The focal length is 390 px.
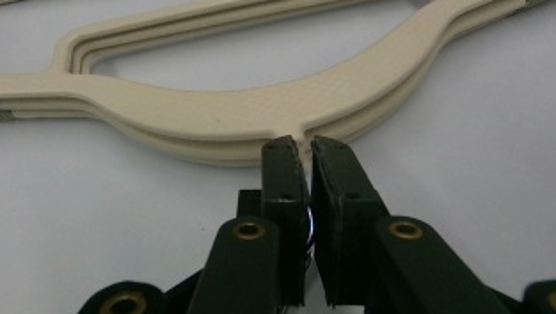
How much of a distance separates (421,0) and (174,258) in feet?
0.460

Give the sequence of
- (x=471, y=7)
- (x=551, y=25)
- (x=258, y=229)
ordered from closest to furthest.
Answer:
(x=258, y=229) → (x=471, y=7) → (x=551, y=25)

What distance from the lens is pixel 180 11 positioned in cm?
15.3

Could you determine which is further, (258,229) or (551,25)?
(551,25)

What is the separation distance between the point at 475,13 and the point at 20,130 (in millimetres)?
177

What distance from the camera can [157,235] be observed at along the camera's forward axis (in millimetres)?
122

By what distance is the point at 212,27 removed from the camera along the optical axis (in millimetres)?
157

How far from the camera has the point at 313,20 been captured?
161mm

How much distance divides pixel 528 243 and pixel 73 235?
139 millimetres

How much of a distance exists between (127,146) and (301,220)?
8.8 cm

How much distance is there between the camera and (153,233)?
12.3 centimetres

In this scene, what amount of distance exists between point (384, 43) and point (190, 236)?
3.28 inches

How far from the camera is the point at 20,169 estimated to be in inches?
5.39

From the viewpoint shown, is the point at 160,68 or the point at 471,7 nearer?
the point at 471,7

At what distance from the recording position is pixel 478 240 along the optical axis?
0.114 m

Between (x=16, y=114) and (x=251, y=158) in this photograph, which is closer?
(x=251, y=158)

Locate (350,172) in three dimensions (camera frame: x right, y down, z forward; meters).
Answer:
(0.015, 0.003, 0.082)

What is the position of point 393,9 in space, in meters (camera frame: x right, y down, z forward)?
(0.048, -0.062, 0.160)

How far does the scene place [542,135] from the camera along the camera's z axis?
12.8cm

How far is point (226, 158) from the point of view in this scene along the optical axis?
0.360 ft

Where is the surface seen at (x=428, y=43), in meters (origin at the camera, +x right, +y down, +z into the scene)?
(0.045, -0.034, 0.114)

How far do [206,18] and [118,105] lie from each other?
0.216 feet

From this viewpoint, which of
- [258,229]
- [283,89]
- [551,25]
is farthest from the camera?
[551,25]
